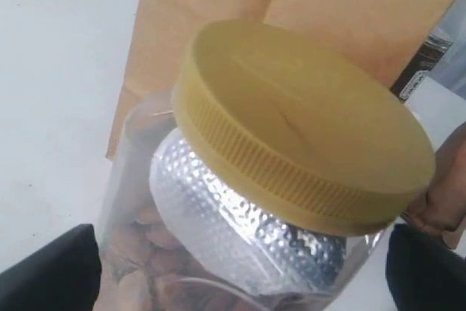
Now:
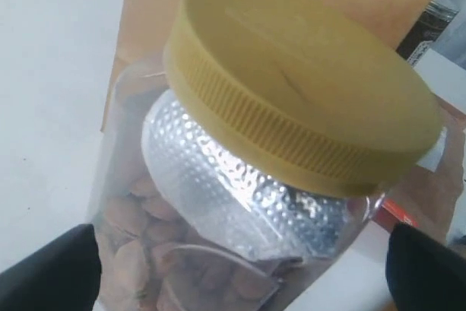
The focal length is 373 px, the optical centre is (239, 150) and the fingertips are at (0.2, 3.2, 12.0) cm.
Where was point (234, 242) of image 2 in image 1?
[236, 276]
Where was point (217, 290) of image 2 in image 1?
out of view
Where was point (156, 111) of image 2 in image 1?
[165, 148]
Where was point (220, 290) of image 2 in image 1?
out of view
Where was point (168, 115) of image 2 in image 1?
[175, 153]
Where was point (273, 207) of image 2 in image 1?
[275, 244]
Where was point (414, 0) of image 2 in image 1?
[408, 40]
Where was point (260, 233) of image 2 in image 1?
[262, 268]
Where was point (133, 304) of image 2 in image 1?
out of view
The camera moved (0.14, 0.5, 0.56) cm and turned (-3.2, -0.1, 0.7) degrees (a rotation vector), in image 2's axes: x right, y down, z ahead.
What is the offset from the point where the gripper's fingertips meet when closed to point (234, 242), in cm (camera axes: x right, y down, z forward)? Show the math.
In image 1: (236, 276)
Lens distortion: small
Without the rotation = (236, 276) rotated by (3.2, 0.1, -0.7) degrees = (238, 253)
Parallax in y = 253 - 242 = 11 px
Pixels from centre = 253 - 150 = 103 px
Depth = (focal length * move down - pixels from centre * move ahead) / parallax = (373 * 0.5 - 103 * 0.56) / 11 = (186.5 - 57.68) / 11 = 128.82 / 11 = 11.7 cm
Right of the camera = (x - centre x) * depth / focal length = (234 - 239) * 11.7 / 373 = -0.2 cm
Down from the camera = (y - centre y) * depth / focal length = (242 - 150) * 11.7 / 373 = 2.9 cm
From the fingertips = (right, down, depth) - fingertips = (-0.2, 2.9, 11.7) - (0.2, 3.2, 12.0) = (-0.4, -0.3, -0.3) cm
Between the fingers? yes
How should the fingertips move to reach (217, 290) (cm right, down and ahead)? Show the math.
In image 1: out of view, so can't triangulate
Depth ~ 14.6 cm
Right of the camera = (x - centre x) * depth / focal length = (217 - 239) * 14.6 / 373 = -0.9 cm
Down from the camera = (y - centre y) * depth / focal length = (290 - 150) * 14.6 / 373 = 5.5 cm
From the fingertips = (right, down, depth) - fingertips = (-0.9, 5.5, 14.6) - (0.2, 3.2, 12.0) = (-1.1, 2.3, 2.6) cm
Between the fingers? no
